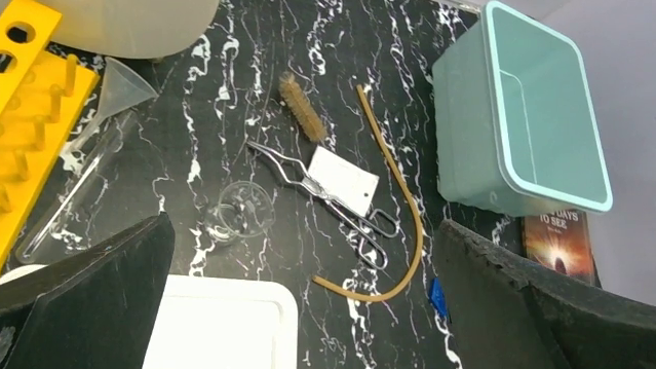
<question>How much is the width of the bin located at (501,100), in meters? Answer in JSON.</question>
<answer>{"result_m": 0.239}</answer>
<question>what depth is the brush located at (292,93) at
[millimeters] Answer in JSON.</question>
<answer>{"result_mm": 571}</answer>
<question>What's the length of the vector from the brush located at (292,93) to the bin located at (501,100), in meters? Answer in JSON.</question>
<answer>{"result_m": 0.267}</answer>
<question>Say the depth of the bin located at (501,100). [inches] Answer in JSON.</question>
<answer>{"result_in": 22.1}</answer>
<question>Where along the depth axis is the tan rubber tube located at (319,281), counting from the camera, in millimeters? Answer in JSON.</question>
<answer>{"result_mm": 527}</answer>
